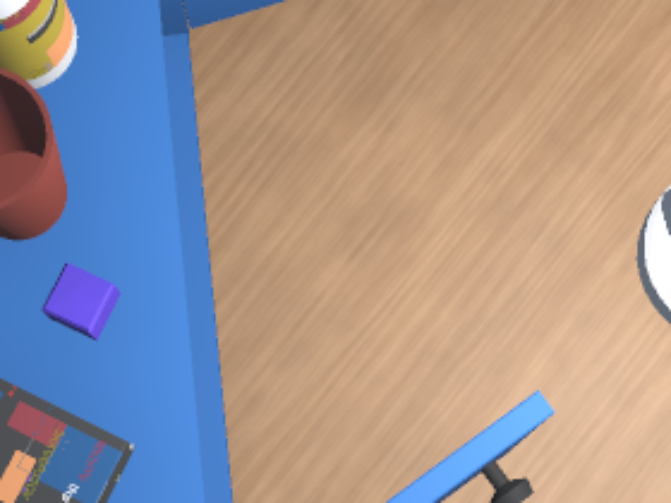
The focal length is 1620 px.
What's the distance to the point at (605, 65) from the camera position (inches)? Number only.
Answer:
43.8
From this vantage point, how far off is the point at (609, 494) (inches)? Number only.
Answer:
41.4
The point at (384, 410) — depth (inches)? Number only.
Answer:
41.8
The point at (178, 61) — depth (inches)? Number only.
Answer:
43.4
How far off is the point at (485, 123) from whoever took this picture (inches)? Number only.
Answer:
43.4
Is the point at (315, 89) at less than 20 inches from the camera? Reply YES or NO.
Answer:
NO
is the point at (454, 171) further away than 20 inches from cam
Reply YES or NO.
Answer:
YES
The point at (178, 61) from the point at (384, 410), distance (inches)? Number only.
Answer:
10.9
